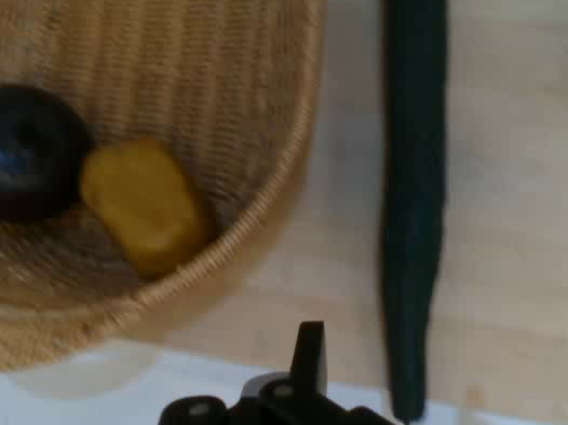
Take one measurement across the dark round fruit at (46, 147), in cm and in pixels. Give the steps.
Physical size ≈ 7.2 cm
Endpoints: (46, 92), (46, 217)
Size in pixels = 217 - 92 = 125 px
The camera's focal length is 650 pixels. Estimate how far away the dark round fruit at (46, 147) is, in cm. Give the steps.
Depth = focal length · physical size / size in pixels = 650 · 7.2 / 125 = 37.4 cm
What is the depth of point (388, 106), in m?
0.40
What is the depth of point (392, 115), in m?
0.39
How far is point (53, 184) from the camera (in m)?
0.37
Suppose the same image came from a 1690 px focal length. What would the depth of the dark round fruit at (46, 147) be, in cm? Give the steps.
Depth = focal length · physical size / size in pixels = 1690 · 7.2 / 125 = 97.3 cm
